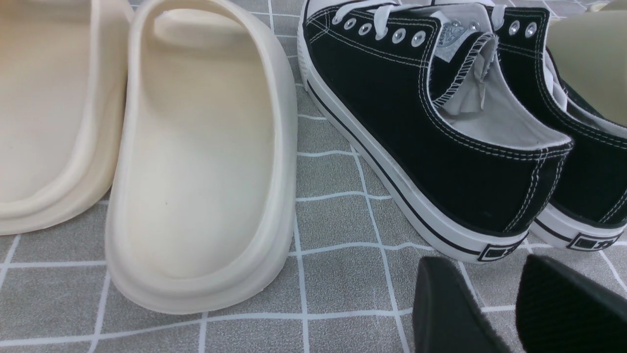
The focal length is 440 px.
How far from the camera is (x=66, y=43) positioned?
0.338 m

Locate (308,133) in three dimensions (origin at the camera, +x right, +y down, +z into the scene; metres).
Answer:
(-0.005, -0.037, 0.337)

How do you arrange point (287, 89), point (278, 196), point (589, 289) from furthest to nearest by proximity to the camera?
point (287, 89), point (278, 196), point (589, 289)

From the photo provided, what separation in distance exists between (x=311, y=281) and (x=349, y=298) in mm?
23

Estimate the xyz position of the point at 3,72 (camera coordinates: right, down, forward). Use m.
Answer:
(-0.218, -0.076, 0.309)

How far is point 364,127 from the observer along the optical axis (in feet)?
1.022

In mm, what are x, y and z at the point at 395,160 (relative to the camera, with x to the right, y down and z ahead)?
(53, -14, 290)

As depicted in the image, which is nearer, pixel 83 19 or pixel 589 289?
pixel 589 289

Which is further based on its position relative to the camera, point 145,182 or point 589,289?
point 145,182

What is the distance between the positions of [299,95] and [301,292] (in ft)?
0.598

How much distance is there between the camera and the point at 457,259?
281 mm

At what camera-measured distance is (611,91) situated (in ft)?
1.203

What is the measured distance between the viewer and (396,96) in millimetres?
281

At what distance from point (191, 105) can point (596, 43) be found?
0.343 m

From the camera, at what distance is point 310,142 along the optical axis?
33.0 centimetres

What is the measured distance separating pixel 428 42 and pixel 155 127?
0.576 ft

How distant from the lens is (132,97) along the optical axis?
0.264 m

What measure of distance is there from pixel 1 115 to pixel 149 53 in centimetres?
10.2

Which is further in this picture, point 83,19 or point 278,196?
point 83,19

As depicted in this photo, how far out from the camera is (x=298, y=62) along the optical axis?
400mm

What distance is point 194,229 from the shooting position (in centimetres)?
24.7

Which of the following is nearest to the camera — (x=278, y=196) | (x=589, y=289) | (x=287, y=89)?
(x=589, y=289)

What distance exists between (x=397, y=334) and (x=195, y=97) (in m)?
0.205
